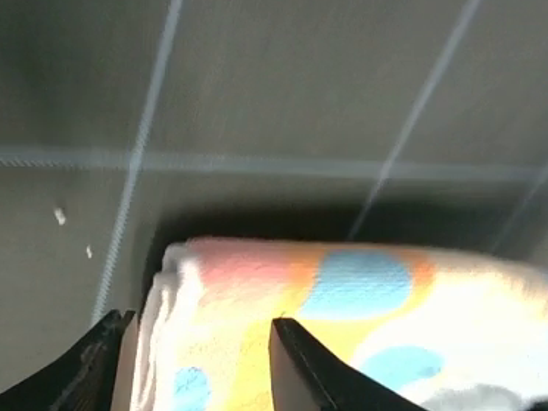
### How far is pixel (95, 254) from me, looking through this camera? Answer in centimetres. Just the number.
18

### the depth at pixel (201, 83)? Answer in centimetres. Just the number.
17

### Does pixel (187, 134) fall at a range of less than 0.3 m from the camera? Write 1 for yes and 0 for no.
1

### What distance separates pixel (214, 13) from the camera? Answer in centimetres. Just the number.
16

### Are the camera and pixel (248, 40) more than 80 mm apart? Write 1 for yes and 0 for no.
1

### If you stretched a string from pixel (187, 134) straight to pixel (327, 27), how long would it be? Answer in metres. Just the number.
0.05

